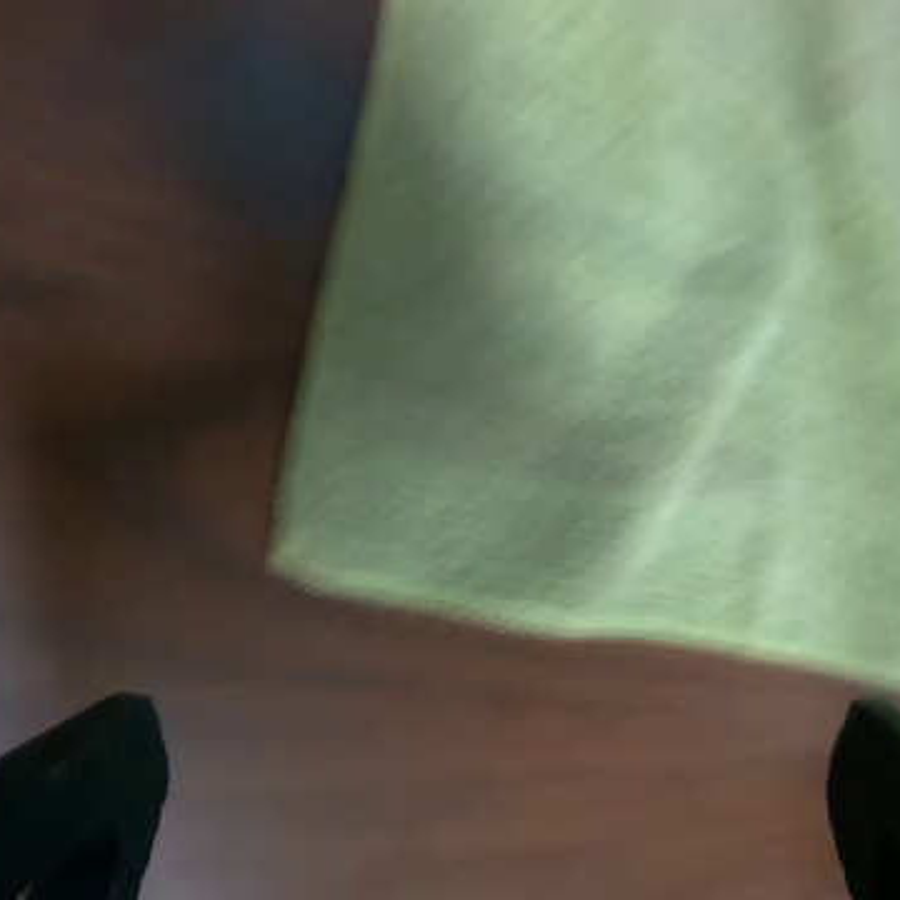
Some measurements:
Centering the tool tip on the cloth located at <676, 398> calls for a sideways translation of 5 centimeters right.
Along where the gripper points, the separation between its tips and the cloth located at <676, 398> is 15 centimeters.
